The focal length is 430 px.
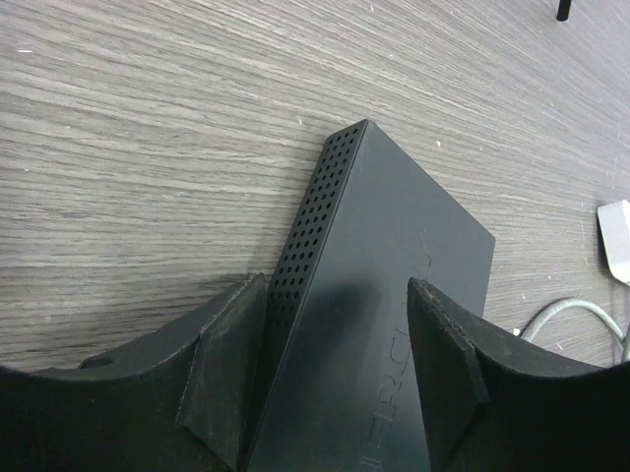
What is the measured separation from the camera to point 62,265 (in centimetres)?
11.9

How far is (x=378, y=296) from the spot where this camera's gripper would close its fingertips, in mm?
18

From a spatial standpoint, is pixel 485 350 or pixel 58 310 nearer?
pixel 485 350

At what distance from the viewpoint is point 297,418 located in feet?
0.416

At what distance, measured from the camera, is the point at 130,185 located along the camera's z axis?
0.434ft

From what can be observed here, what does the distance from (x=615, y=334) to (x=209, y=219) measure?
39.8 cm

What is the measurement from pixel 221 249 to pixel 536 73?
313mm

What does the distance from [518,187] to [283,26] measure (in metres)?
0.198

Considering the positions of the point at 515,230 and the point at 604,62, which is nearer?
the point at 515,230

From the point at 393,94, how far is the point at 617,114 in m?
0.401

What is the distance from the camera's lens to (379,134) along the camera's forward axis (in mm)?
166

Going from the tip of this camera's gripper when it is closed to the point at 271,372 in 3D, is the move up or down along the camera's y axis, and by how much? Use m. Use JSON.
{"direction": "down", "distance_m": 0.022}

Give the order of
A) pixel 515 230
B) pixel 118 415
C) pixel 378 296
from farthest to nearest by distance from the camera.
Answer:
pixel 515 230 > pixel 378 296 > pixel 118 415

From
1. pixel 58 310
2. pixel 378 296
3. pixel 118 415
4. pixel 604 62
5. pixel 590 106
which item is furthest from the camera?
pixel 604 62

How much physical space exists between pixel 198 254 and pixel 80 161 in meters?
0.043

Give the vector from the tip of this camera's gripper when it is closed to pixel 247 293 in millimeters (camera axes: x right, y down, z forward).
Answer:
(-26, -2, -22)

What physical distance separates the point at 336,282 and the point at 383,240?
0.028 meters

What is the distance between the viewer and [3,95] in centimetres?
11.6

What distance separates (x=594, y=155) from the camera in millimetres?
394

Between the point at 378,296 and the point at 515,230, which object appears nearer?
the point at 378,296

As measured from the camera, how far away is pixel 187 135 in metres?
0.146

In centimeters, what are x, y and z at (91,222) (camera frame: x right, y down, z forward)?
(-6.4, -0.4, 12.5)

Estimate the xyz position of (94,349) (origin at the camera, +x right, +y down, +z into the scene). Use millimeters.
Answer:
(-61, 32, 121)

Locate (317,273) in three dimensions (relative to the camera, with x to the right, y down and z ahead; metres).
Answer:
(0.001, 0.012, 0.138)

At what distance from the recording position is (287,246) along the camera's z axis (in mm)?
160

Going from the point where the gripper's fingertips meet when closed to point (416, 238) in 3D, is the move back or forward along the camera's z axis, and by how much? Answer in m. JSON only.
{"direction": "forward", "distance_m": 0.023}

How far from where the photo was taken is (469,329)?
9.2 cm
